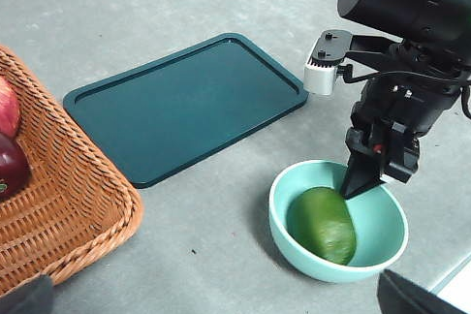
[request] At which pixel can you see the bowl, and how far away, in mm?
[reply] 308,254, 348 millimetres
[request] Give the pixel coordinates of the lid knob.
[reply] I can't tell, because I don't see any lid knob.
[request] how far forward must the claw go to be level with the avocado
Report lengths in mm.
[reply] Around 241 millimetres
